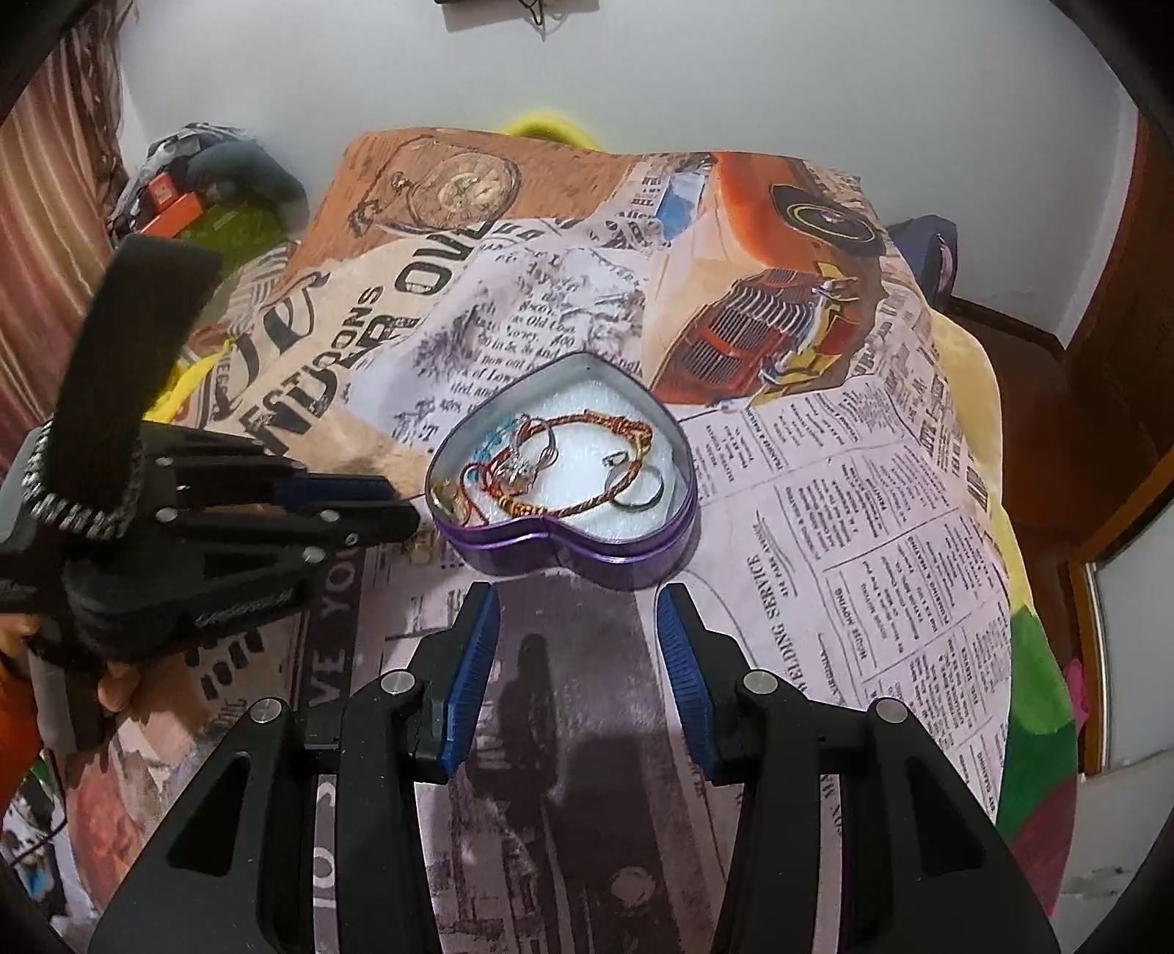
(1) Camera distance of the purple heart-shaped jewelry box seen at (523,544)? Round it.
Solution: 16 cm
(2) Could you tell me the width of the purple heart-shaped jewelry box seen at (523,544)? Round it.
Solution: 9 cm
